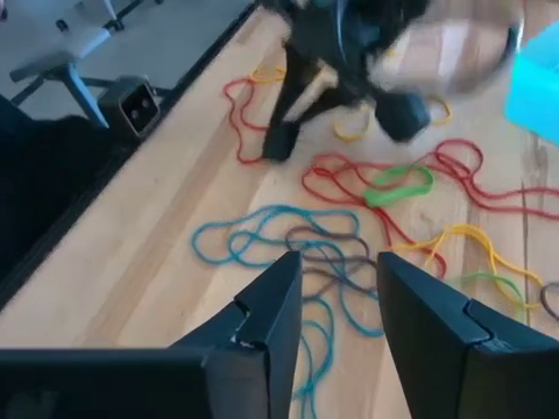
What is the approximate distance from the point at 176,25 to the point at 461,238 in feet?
8.464

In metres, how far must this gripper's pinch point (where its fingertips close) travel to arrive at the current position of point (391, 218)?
0.209

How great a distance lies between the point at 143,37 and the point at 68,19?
682mm

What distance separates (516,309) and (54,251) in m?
0.356

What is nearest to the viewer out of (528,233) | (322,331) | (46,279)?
(322,331)

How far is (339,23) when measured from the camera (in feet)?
0.811

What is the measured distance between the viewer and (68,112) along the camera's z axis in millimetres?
1915

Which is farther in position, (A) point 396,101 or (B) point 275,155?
(B) point 275,155

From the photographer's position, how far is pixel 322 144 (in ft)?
1.206

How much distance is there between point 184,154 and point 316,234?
6.40 inches

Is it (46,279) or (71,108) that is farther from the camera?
(71,108)

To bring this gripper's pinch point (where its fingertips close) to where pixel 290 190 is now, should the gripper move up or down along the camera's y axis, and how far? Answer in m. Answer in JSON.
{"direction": "up", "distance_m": 0.035}

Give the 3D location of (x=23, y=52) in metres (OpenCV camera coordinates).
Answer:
(-1.525, -0.940, 2.384)

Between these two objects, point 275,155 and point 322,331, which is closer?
point 322,331

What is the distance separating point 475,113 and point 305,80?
0.603 ft

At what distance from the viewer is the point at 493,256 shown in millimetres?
270

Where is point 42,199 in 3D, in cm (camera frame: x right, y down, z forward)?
(-34.8, -1.5, 58.6)

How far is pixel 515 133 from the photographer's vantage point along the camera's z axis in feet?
1.140

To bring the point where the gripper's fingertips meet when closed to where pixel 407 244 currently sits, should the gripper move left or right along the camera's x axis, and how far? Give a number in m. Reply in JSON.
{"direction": "right", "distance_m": 0.079}

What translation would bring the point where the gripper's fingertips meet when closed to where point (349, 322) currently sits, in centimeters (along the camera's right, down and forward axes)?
(2.8, 5.9, 14.7)

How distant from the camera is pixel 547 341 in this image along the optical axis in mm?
57

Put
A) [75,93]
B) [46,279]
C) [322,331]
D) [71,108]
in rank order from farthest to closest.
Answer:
1. [71,108]
2. [75,93]
3. [46,279]
4. [322,331]

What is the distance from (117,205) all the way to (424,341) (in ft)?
1.070

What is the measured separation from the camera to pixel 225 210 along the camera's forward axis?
13.02 inches

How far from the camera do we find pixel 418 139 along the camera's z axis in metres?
0.357

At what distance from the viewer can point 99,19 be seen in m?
2.594

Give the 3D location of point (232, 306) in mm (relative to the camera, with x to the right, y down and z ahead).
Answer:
(-9, 18, 73)
